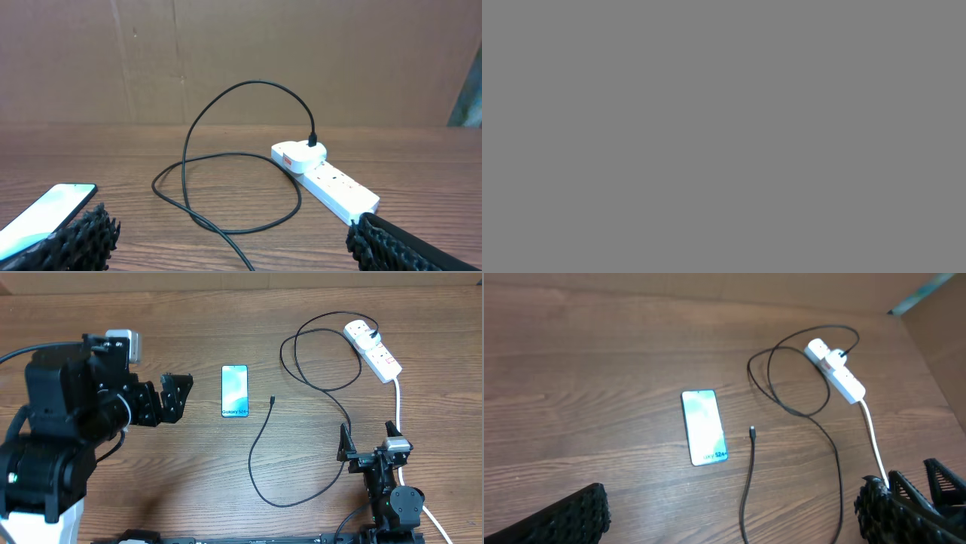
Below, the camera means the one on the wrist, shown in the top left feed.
> How far should I advance the hand so its fingertips are level with the phone at [45, 211]? Reply in plain English.
Still 0.199 m.
> left shift needed to align gripper with the socket at [331, 184]?
No
> Give me the side offset to the phone at [45, 211], measured from the fingertips. Reply in plain English.
It's 0.282 m to the left.
